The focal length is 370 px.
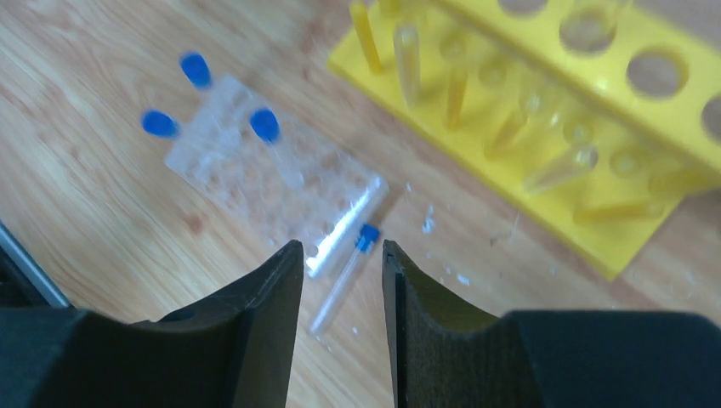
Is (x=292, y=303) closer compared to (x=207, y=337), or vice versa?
(x=207, y=337)

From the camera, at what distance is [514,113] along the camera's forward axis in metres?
0.23

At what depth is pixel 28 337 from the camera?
1.27 inches

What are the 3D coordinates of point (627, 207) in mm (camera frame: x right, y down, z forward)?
(154, 3, 207)

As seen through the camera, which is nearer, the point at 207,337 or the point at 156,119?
the point at 207,337

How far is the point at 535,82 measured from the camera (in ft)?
0.75

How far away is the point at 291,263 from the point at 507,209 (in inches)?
6.60

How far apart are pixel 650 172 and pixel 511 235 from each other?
0.275 feet

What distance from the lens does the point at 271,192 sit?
266 mm

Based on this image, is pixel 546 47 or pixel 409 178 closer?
pixel 546 47

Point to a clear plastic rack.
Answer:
(272, 174)

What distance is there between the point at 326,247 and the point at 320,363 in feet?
0.25

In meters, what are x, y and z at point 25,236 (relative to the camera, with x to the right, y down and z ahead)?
(-0.277, 0.029, 0.302)

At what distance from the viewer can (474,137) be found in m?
0.23

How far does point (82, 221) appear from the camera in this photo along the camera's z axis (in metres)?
0.29

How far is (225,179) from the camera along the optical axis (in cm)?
27.3

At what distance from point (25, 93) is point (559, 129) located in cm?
43.3

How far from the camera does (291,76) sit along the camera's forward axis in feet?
0.91
